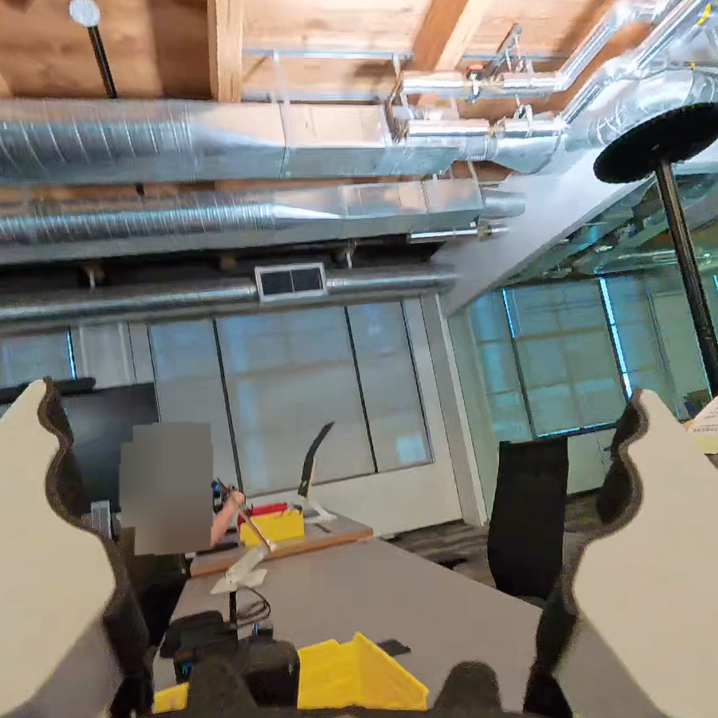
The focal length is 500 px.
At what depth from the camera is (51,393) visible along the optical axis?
0.110 meters

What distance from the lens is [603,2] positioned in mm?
3352

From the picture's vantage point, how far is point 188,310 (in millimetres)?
4939

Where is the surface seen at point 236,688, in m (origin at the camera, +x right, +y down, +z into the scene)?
(-0.015, 0.039, 0.054)

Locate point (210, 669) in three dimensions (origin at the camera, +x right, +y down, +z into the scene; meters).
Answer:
(-0.018, 0.038, 0.056)

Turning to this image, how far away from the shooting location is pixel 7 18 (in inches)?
101.59

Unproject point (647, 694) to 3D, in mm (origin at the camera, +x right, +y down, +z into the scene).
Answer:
(33, 40, 55)

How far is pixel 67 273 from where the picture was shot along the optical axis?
4709 mm

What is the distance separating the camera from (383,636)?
2.959ft

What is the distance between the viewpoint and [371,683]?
0.589 metres

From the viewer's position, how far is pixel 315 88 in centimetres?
346.8

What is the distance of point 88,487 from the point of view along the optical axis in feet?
11.507
